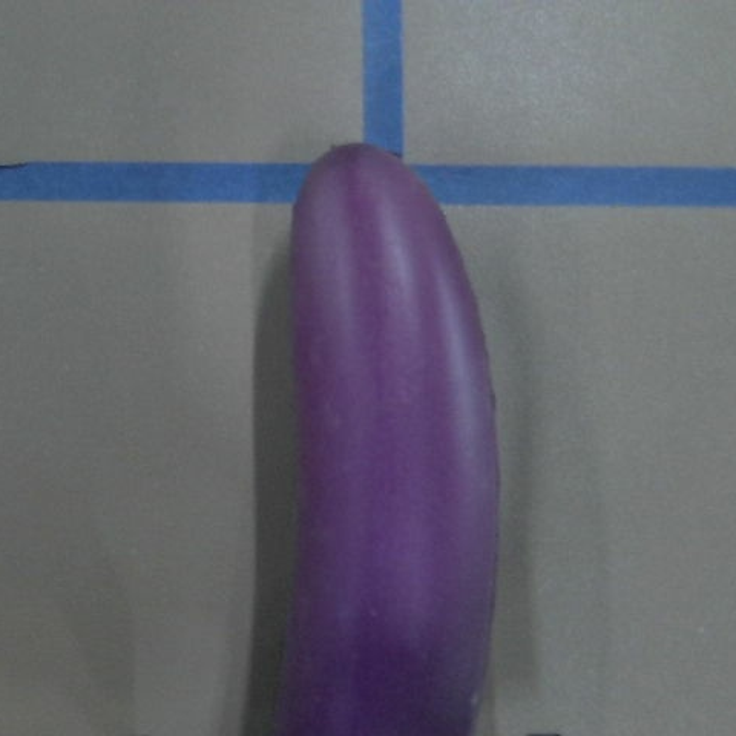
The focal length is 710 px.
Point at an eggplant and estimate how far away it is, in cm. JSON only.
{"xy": [397, 448], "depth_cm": 13.7}
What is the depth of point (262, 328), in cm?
17.4
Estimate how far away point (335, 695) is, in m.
0.137
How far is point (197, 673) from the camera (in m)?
0.168
